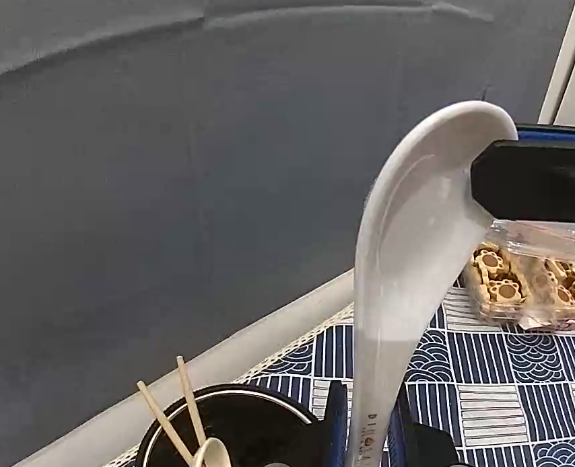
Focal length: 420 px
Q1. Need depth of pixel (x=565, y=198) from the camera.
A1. 7.1 cm.

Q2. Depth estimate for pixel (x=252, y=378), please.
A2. 38.7 cm, roughly.

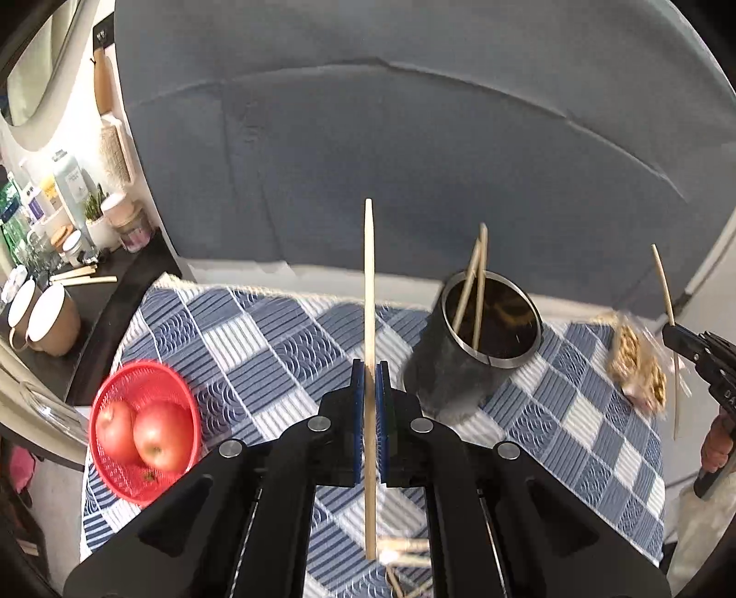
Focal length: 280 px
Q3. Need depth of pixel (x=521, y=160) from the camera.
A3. 27.1 cm.

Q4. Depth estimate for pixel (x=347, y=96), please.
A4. 24.2 cm, roughly.

